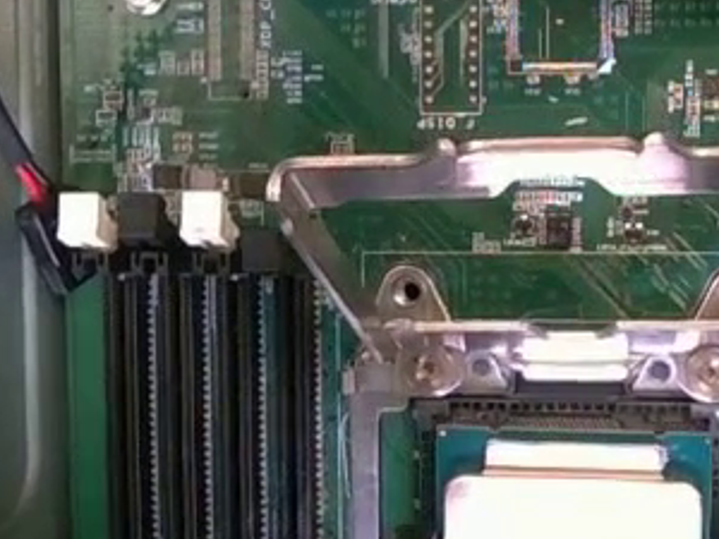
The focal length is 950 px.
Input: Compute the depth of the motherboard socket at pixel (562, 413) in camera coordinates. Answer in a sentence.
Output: The distance from the camera to the motherboard socket at pixel (562, 413) is 15.4 centimetres.
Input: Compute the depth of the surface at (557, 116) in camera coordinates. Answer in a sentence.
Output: The distance from the camera to the surface at (557, 116) is 15.9 centimetres.
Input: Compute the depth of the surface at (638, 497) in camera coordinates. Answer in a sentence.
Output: The distance from the camera to the surface at (638, 497) is 14.0 centimetres.
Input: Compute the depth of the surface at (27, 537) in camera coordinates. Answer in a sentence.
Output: The distance from the camera to the surface at (27, 537) is 17.4 centimetres.
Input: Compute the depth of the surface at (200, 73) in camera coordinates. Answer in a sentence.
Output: The distance from the camera to the surface at (200, 73) is 17.4 centimetres.
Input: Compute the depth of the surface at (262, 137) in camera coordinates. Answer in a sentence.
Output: The distance from the camera to the surface at (262, 137) is 17.1 centimetres.
